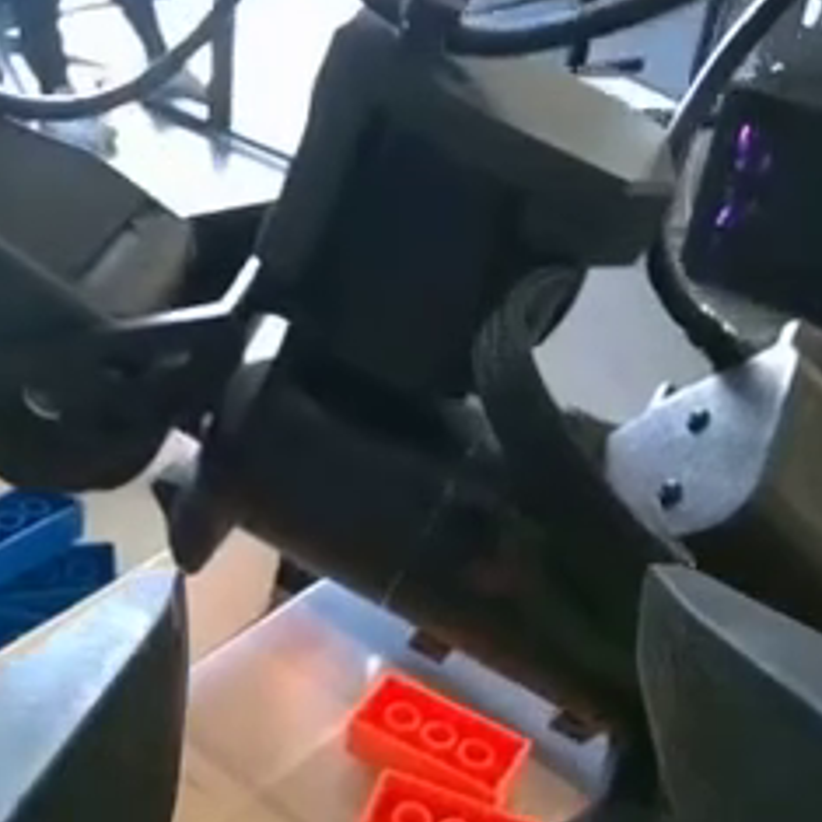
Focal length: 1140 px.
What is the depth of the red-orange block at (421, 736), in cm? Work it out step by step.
Actual size: about 6.6 cm
Edge pixels: (363, 707), (513, 783)
Size in pixels = sqrt((513 - 363)^2 + (783 - 707)^2) = 168 px
Depth = focal length * actual size / size in pixels = 1140 * 6.6 / 168 = 44.8 cm
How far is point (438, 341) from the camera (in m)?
0.242
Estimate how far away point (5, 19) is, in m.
3.288
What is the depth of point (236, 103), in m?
3.788
